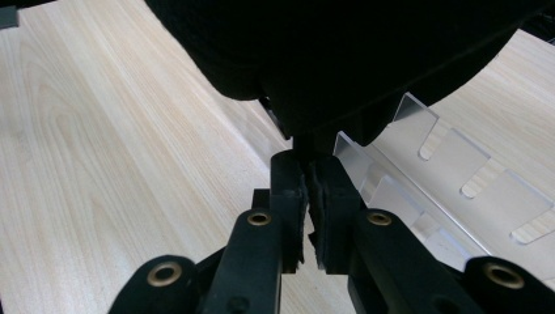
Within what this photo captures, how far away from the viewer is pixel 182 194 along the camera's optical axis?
0.732ft

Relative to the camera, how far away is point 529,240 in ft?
0.615

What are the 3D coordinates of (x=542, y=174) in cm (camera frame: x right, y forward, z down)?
(23.6, 25.2, 1.6)

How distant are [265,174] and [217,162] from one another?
0.135 ft

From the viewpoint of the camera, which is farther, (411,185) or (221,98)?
(221,98)

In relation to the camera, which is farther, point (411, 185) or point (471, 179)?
point (411, 185)

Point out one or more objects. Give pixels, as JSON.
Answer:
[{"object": "cap", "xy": [339, 59]}, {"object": "clear plate", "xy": [452, 177]}]

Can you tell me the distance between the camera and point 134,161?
0.237 meters

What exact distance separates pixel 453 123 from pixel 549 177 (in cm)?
8.9

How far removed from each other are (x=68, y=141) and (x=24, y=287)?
11.6cm

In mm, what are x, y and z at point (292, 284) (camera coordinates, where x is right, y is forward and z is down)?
(10, 192, 87)

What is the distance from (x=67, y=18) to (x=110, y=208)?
27.2cm

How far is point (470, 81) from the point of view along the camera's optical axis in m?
0.316

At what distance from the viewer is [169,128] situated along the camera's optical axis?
25.7cm

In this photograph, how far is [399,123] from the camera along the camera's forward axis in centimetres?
21.9

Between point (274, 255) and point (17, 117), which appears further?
point (17, 117)

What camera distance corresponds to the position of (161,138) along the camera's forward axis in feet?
0.823

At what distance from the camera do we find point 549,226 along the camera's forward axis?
0.179 m
